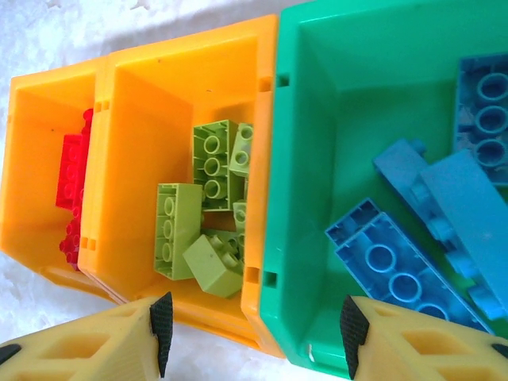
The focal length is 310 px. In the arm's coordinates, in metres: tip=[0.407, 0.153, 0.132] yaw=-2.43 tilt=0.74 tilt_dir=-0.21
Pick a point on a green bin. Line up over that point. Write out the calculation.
Green bin: pixel (318, 118)
Going straight down, the gripper lands at: (345, 268)
Error right in the image ~ -0.002 m
Error up in the image ~ 0.084 m
Image right, in the arm's axes = (cos(yaw), sin(yaw)) = (cos(-2.43), sin(-2.43)) = (-0.757, -0.653)
Image up, in the arm's axes = (-sin(yaw), cos(yaw)) = (0.653, -0.757)
Move = error right * image right + error up * image up = -0.002 * (-0.757, -0.653) + 0.084 * (0.653, -0.757) = (0.056, -0.062) m
Target = tip + move = (0.407, 0.153) + (0.056, -0.062) = (0.463, 0.091) m
Length of the move = sqrt(0.056**2 + (-0.062)**2) = 0.084 m
Already lined up (within 0.02 m)? 0.084 >= 0.02, so no
